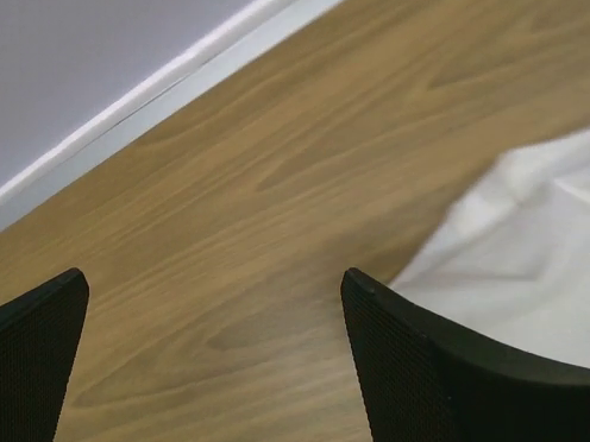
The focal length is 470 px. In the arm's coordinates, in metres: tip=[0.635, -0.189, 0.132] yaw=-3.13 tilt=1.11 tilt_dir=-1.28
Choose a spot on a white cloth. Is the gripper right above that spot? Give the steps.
White cloth: pixel (515, 265)
Where the gripper would land: (313, 285)
Error right in the image ≈ 0.088 m
Error up in the image ≈ 0.006 m
Image right, in the arm's axes = (cos(yaw), sin(yaw)) = (cos(-3.13), sin(-3.13)) = (-1.000, -0.012)
Image up, in the arm's axes = (-sin(yaw), cos(yaw)) = (0.012, -1.000)
Move = error right × image right + error up × image up = 0.088 × (-1.000, -0.012) + 0.006 × (0.012, -1.000) = (-0.088, -0.007) m
Target = tip + move = (0.635, -0.189) + (-0.088, -0.007) = (0.547, -0.196) m
Distance to move = √((-0.088)² + (-0.007)²) = 0.088 m
Lined up (within 0.02 m)? 0.088 ≥ 0.02, so no
